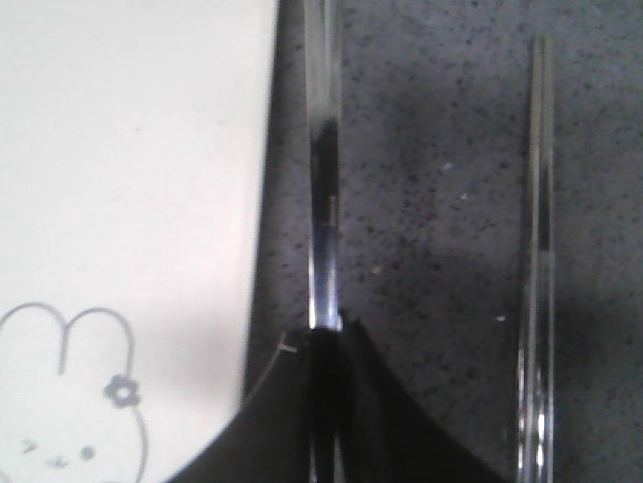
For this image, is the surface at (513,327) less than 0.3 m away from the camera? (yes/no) yes
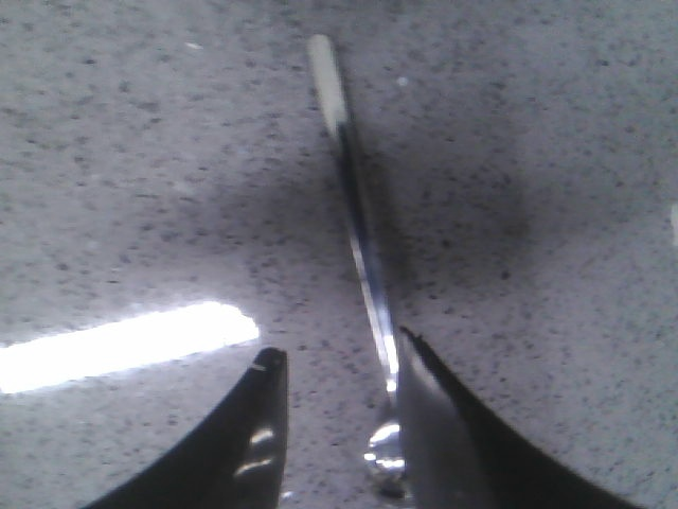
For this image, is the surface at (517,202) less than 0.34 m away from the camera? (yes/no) yes
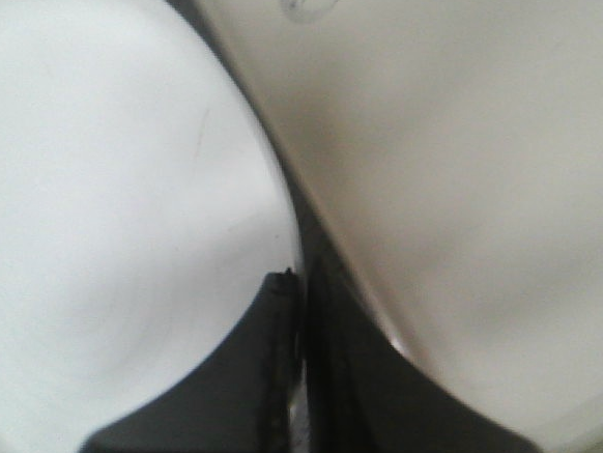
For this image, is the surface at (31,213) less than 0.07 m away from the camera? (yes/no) no
